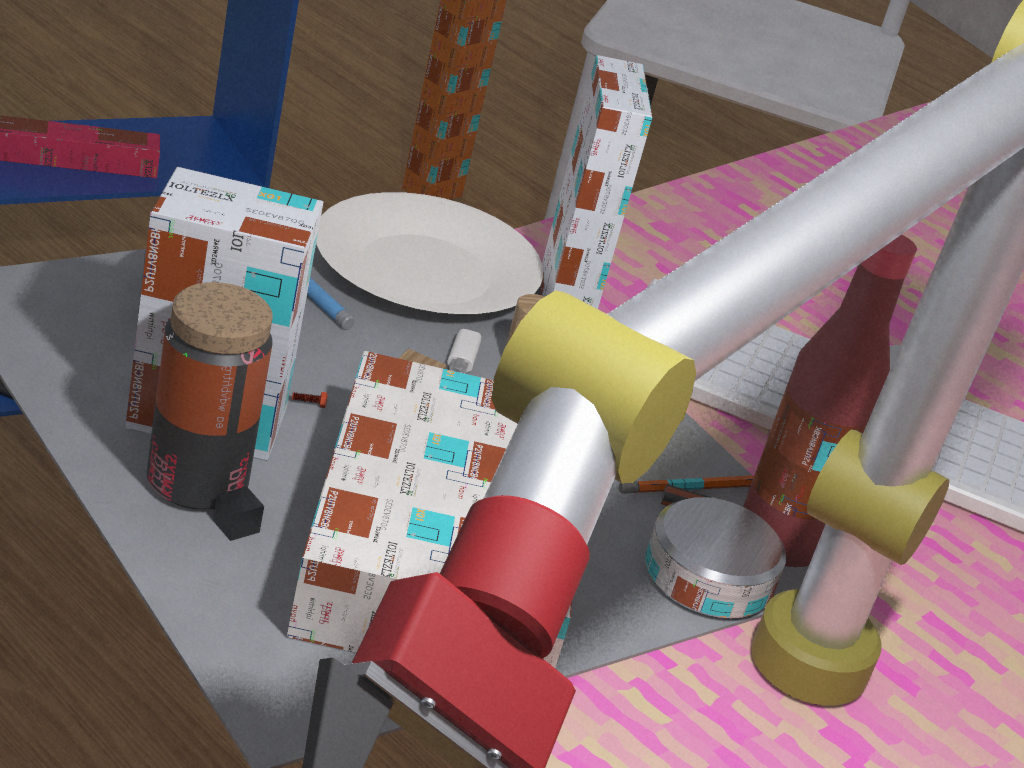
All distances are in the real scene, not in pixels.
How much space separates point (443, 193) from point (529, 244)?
159.0 cm

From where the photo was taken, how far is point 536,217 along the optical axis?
3031mm

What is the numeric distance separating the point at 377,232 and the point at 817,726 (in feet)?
1.831

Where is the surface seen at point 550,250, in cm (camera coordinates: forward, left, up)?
(138.1, -3.0, 10.3)

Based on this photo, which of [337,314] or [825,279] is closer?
[825,279]

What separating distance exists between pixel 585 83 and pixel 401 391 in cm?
150.3

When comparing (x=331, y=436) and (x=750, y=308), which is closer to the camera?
(x=750, y=308)

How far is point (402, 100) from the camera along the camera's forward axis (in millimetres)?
3299

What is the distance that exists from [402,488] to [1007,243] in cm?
37.0

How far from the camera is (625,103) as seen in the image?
1.256 m

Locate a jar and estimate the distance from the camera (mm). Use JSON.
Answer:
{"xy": [209, 393], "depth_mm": 1035}

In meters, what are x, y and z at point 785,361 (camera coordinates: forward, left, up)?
(1.356, -0.208, 0.017)

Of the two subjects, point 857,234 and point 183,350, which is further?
point 183,350

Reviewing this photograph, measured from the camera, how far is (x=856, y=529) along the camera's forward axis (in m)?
1.007

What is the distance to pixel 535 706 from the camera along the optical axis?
2.104 ft

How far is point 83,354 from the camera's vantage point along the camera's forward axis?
47.14 inches

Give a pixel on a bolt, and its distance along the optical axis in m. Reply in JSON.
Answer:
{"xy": [311, 398], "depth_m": 1.202}

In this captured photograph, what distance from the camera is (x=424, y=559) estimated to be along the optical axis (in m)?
1.000

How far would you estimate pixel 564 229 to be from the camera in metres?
1.325
